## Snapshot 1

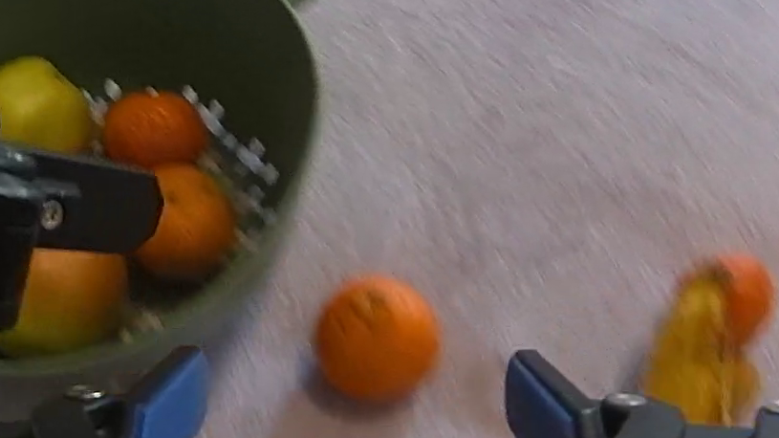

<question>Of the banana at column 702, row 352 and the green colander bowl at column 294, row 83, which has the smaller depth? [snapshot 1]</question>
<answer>the banana</answer>
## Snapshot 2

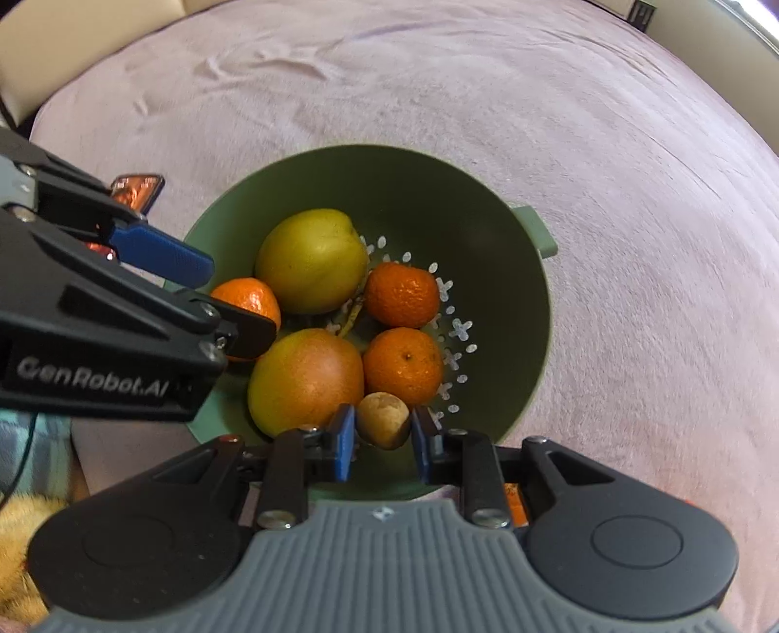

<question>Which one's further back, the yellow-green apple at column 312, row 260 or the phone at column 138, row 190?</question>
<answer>the phone</answer>
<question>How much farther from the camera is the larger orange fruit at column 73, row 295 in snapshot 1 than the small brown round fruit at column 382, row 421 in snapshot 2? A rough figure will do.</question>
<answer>105mm</answer>
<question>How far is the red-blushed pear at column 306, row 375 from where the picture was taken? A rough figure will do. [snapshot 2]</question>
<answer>approximately 176mm</answer>
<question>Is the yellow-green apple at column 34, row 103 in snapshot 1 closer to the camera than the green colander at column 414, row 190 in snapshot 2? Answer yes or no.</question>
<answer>no</answer>
